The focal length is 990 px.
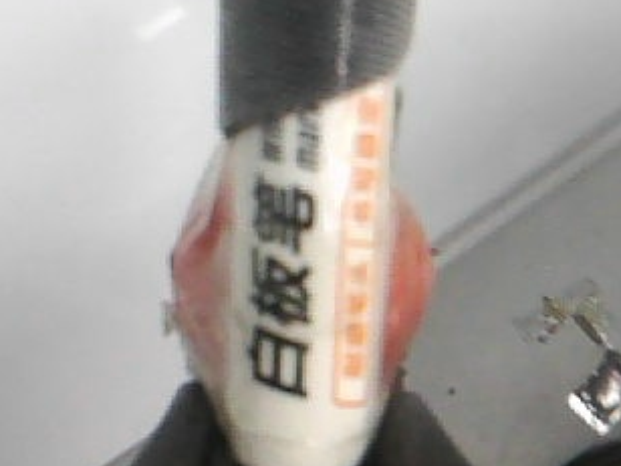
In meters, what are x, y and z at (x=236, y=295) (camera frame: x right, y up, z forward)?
(-0.007, -0.006, 0.098)

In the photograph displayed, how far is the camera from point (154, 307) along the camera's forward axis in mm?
318

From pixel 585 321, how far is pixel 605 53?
79.6 cm

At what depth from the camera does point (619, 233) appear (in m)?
1.154

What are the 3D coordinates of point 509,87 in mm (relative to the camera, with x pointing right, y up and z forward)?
(68, 49, 338)

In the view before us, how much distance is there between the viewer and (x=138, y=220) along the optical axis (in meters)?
0.292

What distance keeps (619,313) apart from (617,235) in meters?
0.092

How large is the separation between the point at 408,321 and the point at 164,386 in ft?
0.824

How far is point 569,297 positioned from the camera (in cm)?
112.8

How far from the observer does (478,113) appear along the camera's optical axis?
33.8cm

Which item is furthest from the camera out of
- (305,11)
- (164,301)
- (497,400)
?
(497,400)

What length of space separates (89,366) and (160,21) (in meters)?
0.121

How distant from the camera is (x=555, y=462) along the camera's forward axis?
108.0 centimetres

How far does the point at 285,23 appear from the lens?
0.299 feet

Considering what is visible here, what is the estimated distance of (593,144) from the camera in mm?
378

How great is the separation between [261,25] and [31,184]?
186 mm

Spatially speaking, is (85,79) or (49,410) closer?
(85,79)

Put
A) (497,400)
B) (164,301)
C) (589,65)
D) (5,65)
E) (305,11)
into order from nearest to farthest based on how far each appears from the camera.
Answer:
(305,11) → (5,65) → (164,301) → (589,65) → (497,400)

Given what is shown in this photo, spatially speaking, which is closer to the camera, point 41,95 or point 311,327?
point 311,327

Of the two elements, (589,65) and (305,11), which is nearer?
(305,11)

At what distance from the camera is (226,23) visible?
9.5 centimetres

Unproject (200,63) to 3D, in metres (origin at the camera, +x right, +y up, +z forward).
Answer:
(-0.030, 0.046, 0.269)

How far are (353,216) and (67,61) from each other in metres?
0.171
